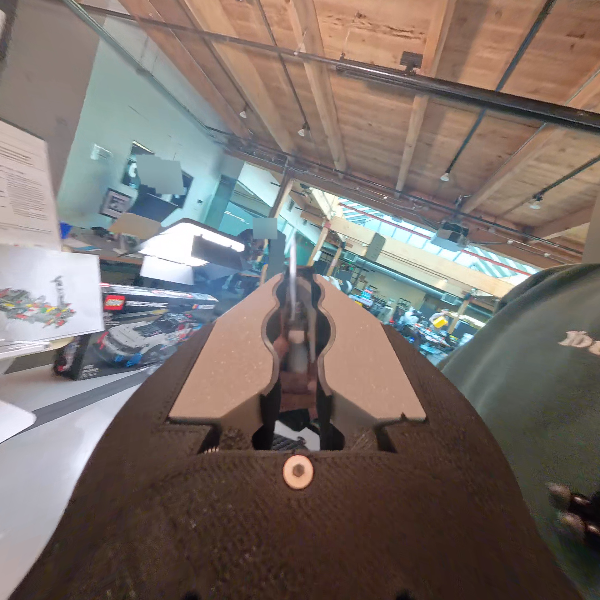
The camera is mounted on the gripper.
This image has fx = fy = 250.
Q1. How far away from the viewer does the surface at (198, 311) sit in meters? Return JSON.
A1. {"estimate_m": 0.92}

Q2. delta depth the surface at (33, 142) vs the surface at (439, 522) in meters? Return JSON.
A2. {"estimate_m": 0.49}

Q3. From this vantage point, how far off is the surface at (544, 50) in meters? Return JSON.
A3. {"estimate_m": 1.93}

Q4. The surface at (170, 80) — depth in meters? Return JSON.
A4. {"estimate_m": 4.40}

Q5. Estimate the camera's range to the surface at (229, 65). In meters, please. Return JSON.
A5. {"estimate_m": 3.28}

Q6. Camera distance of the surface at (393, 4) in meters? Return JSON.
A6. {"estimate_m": 2.06}

